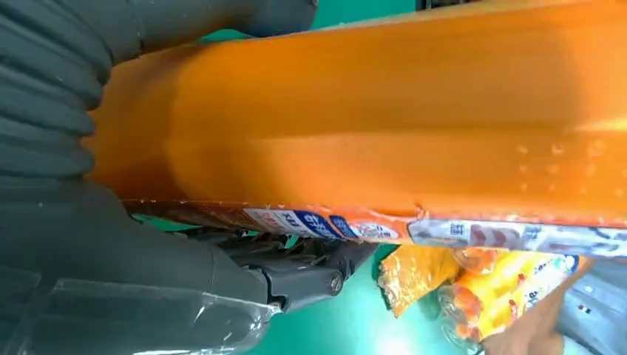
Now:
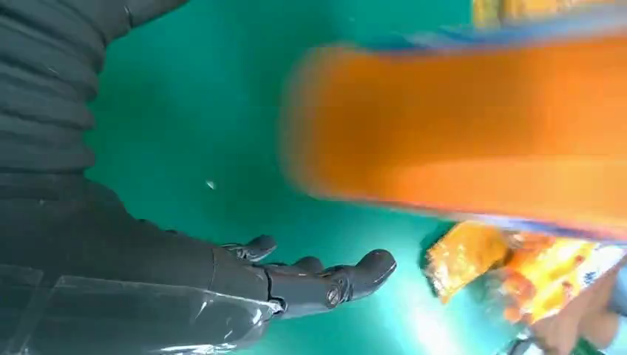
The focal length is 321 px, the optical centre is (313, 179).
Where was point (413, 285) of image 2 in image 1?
[368, 297]
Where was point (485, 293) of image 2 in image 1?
[439, 310]
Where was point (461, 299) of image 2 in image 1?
[414, 313]
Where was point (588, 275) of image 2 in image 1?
[532, 294]
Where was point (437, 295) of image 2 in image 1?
[390, 308]
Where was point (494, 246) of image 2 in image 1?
[445, 263]
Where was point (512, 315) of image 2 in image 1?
[461, 331]
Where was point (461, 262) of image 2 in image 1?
[413, 276]
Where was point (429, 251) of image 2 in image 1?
[383, 262]
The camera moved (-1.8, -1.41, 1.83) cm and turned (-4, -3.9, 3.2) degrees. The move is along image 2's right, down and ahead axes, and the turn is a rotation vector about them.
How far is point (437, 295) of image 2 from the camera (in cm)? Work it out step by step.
In image 1: (390, 308)
Lens distortion: small
Without the rotation = (390, 308) rotated by (4, 3.9, -3.2) degrees = (418, 280)
Shift in x = 418 − 437 = -19 px
Pixels from centre = 418 − 313 = 105 px
Depth = (focal length × move right − pixels from centre × move ahead) ÷ shift = (321 × (-1.8) − 105 × 1.83) ÷ (-19) = (-577.8 − 192.15) ÷ (-19) = -769.95 ÷ (-19) = 40.5 cm
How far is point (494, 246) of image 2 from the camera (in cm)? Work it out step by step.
In image 1: (445, 263)
Lens distortion: small
Without the rotation = (445, 263) rotated by (4, 3.9, -3.2) degrees = (473, 234)
Shift in x = 473 − 494 = -21 px
Pixels from centre = 473 − 313 = 160 px
Depth = (focal length × move right − pixels from centre × move ahead) ÷ shift = (321 × (-1.8) − 160 × 1.83) ÷ (-21) = (-577.8 − 292.8) ÷ (-21) = -870.6 ÷ (-21) = 41.5 cm
